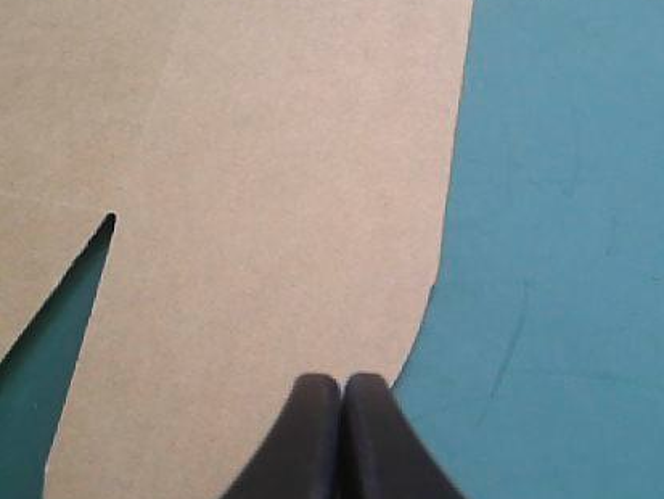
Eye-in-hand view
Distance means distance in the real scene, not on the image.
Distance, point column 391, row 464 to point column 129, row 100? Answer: 18.4 centimeters.
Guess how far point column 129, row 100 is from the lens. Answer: 24.7 centimeters.
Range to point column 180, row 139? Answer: 24.2 centimeters.
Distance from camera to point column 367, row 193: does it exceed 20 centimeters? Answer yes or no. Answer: Yes.
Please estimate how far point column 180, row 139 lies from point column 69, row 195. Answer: 3.6 centimeters.
